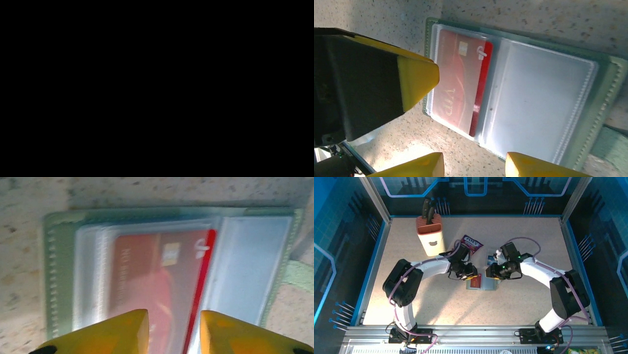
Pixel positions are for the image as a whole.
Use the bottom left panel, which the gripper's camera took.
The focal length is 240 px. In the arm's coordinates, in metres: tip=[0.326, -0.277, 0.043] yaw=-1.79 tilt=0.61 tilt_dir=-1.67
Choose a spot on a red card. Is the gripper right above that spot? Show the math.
Red card: pixel (152, 278)
Going straight down, the gripper lands at: (149, 296)
Offset right in the image ≈ 0.002 m
Offset up in the image ≈ 0.008 m
Image right, in the arm's axes = (cos(yaw), sin(yaw)) = (cos(-1.79), sin(-1.79)) = (-0.217, -0.976)
Image up, in the arm's axes = (-sin(yaw), cos(yaw)) = (0.976, -0.217)
Move = offset right × image right + offset up × image up = 0.002 × (-0.217, -0.976) + 0.008 × (0.976, -0.217) = (0.007, -0.004) m
Target = tip + move = (0.326, -0.277) + (0.007, -0.004) = (0.333, -0.281) m
Distance to move = √(0.007² + (-0.004)²) = 0.008 m
Lined up (within 0.02 m)? 0.008 < 0.02, so yes
